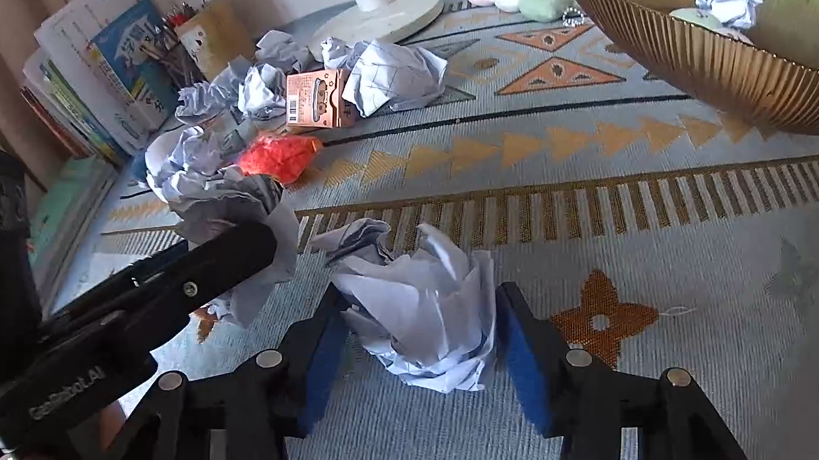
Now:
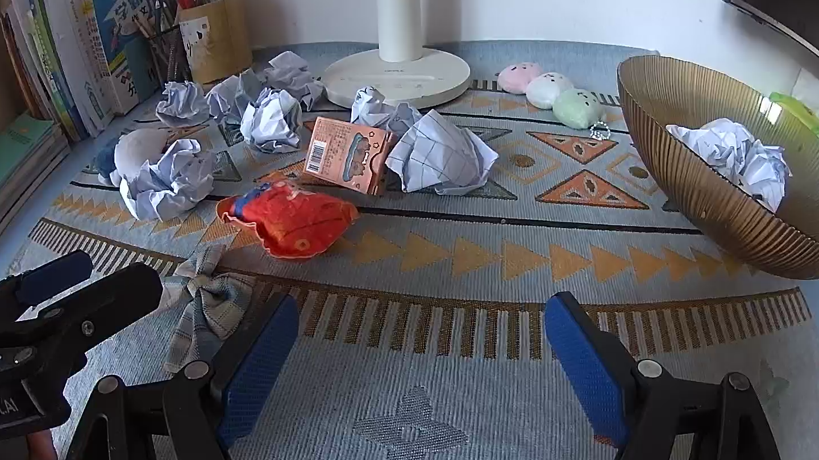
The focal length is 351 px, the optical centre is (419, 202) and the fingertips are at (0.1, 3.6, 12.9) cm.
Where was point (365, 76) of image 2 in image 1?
[344, 30]
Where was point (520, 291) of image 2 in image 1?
[468, 181]
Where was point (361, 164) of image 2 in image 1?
[323, 103]
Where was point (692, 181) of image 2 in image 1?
[652, 37]
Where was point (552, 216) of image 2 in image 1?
[510, 106]
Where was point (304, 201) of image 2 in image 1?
[275, 145]
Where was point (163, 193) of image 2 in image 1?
[178, 174]
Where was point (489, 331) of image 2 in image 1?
[433, 223]
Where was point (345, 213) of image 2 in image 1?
[309, 146]
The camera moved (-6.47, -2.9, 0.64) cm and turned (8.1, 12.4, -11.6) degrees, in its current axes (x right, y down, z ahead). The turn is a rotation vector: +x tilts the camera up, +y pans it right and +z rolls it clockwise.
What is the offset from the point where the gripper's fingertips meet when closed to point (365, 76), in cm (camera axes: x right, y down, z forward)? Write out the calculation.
Match in image 1: (344, 30)
Lens distortion: large, but it has little effect on this depth
Without the rotation = (344, 30) rotated by (-8.1, -12.4, 11.6) degrees = (300, 61)
Parallax in x = 300 − 365 = -65 px
Pixels from centre = 300 − 419 = -119 px
Depth = (focal length × move right − pixels from centre × move ahead) / parallax = (351 × (-6.47) − (-119) × 0.64) / (-65) = (-2270.97 − (-76.16)) / (-65) = -2194.81 / (-65) = 33.8 cm
Right of the camera ≈ -5.5 cm
Down from the camera ≈ -12.8 cm
Offset = (right, down, depth) − fingertips = (-5.5, -12.8, 33.8) − (0.1, 3.6, 12.9) = (-5.6, -16.4, 20.9) cm
Between the fingers? no
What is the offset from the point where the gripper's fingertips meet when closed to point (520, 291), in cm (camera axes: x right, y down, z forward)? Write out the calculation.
Match in image 1: (468, 181)
Lens distortion: small
Without the rotation = (468, 181) rotated by (-8.1, -12.4, 11.6) degrees = (390, 233)
Parallax in x = 390 − 520 = -130 px
Pixels from centre = 390 − 419 = -29 px
Depth = (focal length × move right − pixels from centre × move ahead) / parallax = (351 × (-6.47) − (-29) × 0.64) / (-130) = (-2270.97 − (-18.56)) / (-130) = -2252.41 / (-130) = 17.3 cm
Right of the camera ≈ 5.3 cm
Down from the camera ≈ 4.6 cm
Offset = (right, down, depth) − fingertips = (5.3, 4.6, 17.3) − (0.1, 3.6, 12.9) = (5.2, 1.0, 4.4) cm
Between the fingers? no
